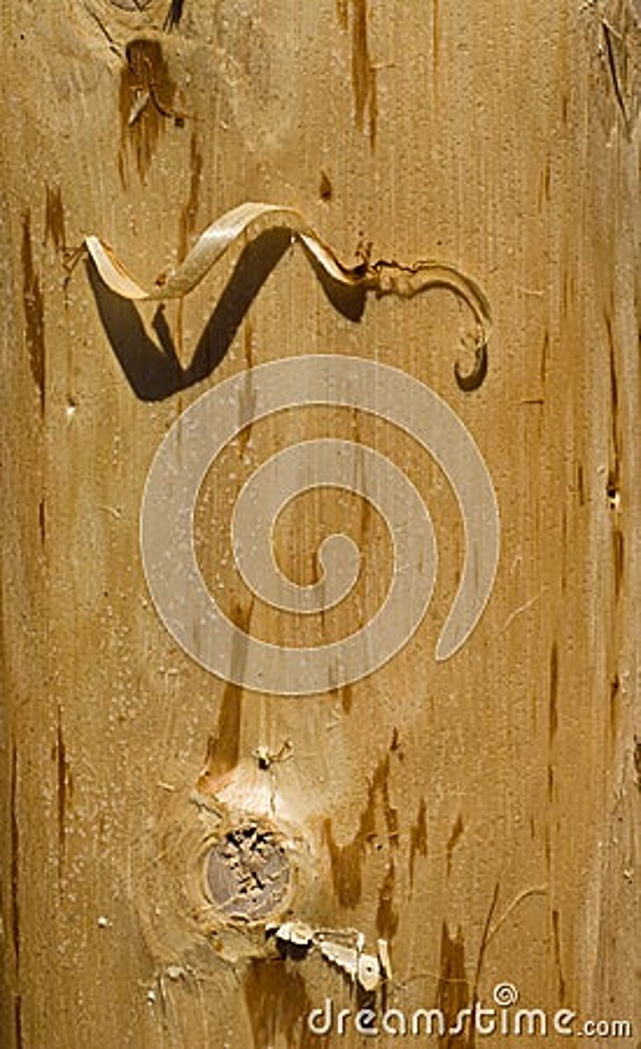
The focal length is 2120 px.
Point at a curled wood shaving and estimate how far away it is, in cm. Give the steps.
Location: (318, 255)
Edges: (89, 236), (485, 301)
Size in pixels = √((485 − 89)² + (301 − 236)²) = 401 px
Actual size ≈ 9.2 cm
Depth = focal length × actual size / size in pixels = 2120 × 9.2 / 401 = 48.6 cm
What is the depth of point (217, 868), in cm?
49.2
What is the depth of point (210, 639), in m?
0.494
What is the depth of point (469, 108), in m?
0.486
